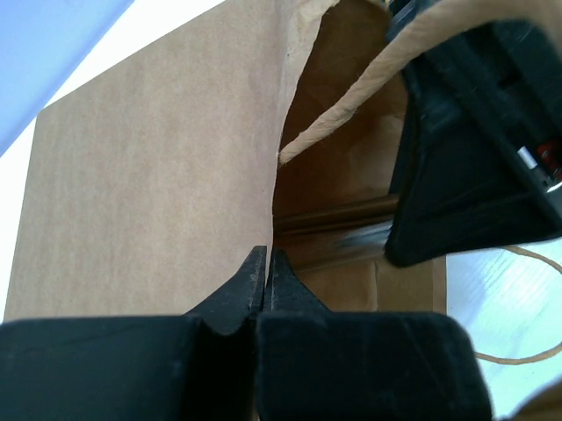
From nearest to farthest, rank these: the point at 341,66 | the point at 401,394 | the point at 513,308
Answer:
the point at 401,394 < the point at 341,66 < the point at 513,308

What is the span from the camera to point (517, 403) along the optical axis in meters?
0.275

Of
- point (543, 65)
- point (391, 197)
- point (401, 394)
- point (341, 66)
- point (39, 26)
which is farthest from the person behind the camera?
point (39, 26)

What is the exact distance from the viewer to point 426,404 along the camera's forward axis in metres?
0.029

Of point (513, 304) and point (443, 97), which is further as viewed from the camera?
point (513, 304)

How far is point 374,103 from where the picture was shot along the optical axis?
0.737 feet

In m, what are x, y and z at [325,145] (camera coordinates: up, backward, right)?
(0.051, -0.247, 0.030)

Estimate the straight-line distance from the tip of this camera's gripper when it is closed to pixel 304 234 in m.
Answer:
0.113

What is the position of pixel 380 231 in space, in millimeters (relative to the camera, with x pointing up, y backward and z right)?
(-12, -250, 71)

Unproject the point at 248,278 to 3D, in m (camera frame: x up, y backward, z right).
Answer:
(-0.019, -0.104, -0.011)

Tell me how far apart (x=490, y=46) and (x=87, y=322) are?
0.415 feet

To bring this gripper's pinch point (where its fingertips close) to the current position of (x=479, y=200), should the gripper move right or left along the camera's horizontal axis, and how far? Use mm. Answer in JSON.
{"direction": "right", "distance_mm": 85}

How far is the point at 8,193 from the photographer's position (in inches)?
17.51

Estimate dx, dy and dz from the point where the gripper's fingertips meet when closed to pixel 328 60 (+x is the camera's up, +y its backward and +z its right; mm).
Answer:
(101, -38, 31)

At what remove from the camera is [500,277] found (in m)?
0.298

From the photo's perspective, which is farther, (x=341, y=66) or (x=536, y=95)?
(x=341, y=66)

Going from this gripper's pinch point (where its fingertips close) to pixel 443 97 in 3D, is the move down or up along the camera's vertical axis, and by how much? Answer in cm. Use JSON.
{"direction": "up", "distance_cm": 5.6}

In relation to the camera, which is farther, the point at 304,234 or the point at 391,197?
the point at 304,234

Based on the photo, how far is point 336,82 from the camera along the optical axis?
7.90 inches

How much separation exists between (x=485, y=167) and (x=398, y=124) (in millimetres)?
114

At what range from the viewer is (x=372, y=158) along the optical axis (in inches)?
9.70

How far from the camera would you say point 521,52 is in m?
0.103

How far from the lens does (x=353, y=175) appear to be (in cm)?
25.4

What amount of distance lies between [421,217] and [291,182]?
118 millimetres

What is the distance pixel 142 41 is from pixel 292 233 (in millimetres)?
365

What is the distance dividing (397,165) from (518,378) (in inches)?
8.63
